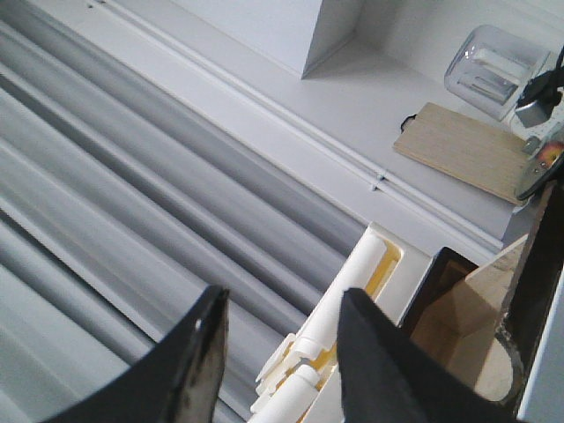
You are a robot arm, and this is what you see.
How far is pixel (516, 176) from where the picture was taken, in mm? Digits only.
1256
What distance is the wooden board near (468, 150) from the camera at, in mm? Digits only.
1303
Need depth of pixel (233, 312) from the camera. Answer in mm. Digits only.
894
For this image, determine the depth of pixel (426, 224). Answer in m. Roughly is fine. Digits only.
1.14
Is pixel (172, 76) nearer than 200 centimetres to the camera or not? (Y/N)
Y
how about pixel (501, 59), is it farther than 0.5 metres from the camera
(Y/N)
Y
